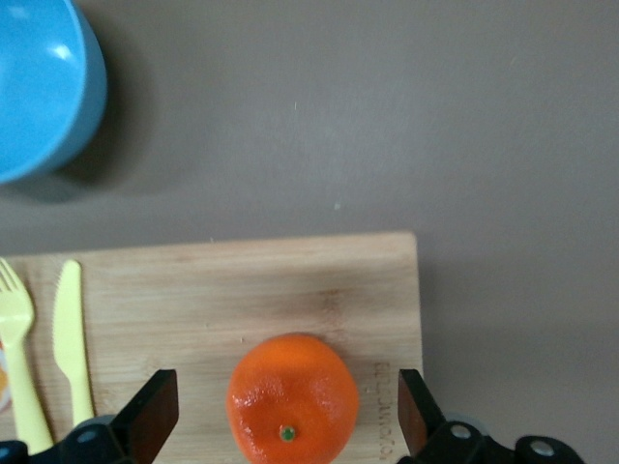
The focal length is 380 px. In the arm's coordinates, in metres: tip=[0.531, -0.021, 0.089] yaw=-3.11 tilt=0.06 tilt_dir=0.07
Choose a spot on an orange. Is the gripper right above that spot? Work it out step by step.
Orange: pixel (293, 396)
Spot straight below the gripper: (305, 319)
Error right in the image ≈ -0.003 m
Error up in the image ≈ -0.026 m
Image right, in the arm's axes = (cos(yaw), sin(yaw)) = (cos(-3.11), sin(-3.11)) = (-1.000, -0.032)
Image up, in the arm's axes = (-sin(yaw), cos(yaw)) = (0.032, -1.000)
Move = error right · image right + error up · image up = -0.003 · (-1.000, -0.032) + (-0.026) · (0.032, -1.000) = (0.002, 0.026) m
New position = tip + move = (0.531, -0.021) + (0.002, 0.026) = (0.533, 0.005) m
Distance to move = √(0.002² + 0.026²) = 0.026 m
Lined up (within 0.02 m)? 0.026 ≥ 0.02, so no
